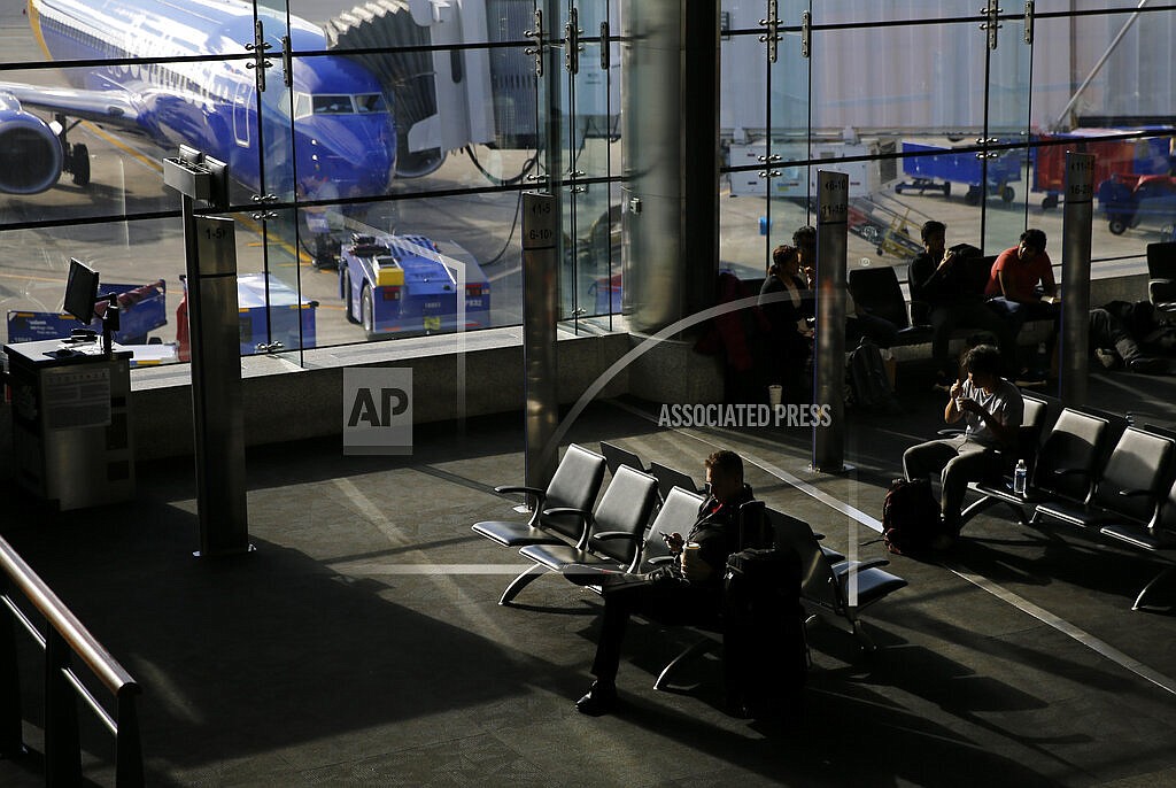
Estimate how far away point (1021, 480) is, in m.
9.12
